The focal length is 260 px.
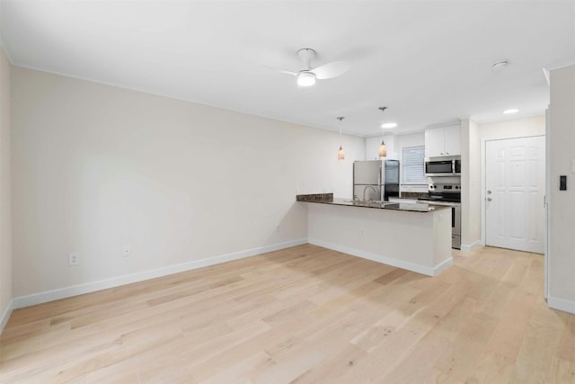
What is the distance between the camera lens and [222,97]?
3678mm

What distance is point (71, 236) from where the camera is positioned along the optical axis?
116 inches

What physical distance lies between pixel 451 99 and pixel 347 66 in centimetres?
244

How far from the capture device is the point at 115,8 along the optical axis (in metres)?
1.81

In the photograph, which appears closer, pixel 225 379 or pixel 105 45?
pixel 225 379

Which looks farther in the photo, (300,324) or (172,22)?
(300,324)

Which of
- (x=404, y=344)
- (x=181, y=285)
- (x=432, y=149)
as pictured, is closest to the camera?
(x=404, y=344)

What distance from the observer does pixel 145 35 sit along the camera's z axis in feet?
7.00

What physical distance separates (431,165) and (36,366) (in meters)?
6.22

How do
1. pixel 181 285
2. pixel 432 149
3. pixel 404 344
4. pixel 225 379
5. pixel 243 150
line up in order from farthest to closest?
pixel 432 149, pixel 243 150, pixel 181 285, pixel 404 344, pixel 225 379

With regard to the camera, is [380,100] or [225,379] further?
[380,100]

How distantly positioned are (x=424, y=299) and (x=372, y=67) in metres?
2.61

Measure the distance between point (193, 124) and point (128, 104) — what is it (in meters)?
0.85

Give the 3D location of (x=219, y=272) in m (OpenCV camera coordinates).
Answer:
(-1.00, 1.17, 3.75)

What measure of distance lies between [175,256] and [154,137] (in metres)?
1.71

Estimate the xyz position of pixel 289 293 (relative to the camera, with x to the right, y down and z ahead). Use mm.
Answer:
(27, 1209, 3045)

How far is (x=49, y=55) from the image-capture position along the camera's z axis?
247cm

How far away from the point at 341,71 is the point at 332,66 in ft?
0.40

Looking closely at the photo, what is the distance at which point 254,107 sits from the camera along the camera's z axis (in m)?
4.15

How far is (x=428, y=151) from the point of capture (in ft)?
17.9

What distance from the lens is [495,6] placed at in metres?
1.76

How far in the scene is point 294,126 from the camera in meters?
5.20

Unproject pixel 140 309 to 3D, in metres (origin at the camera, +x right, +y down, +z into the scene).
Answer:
(-1.54, 1.24, 2.69)
